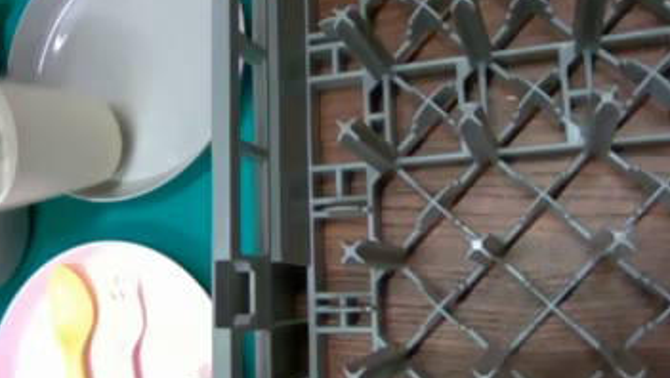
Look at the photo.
Q1. I need to know which is nearer the camera, the point at 392,369 or the point at 161,273.
A1. the point at 392,369

Q2. Which is further into the scene, the point at 667,107 or the point at 52,90?
A2. the point at 52,90

Q3. Could you estimate how far the point at 430,60 is from the camera?
A3. approx. 346 millimetres

Q4. Compute the depth of the point at 205,65 in camera coordinates.
A4. approx. 401 millimetres

Q5. Camera distance of the point at 508,140?
A5. approx. 327 millimetres

Q6. Straight-line distance, the point at 508,140 to the point at 430,60?
A6. approx. 63 millimetres

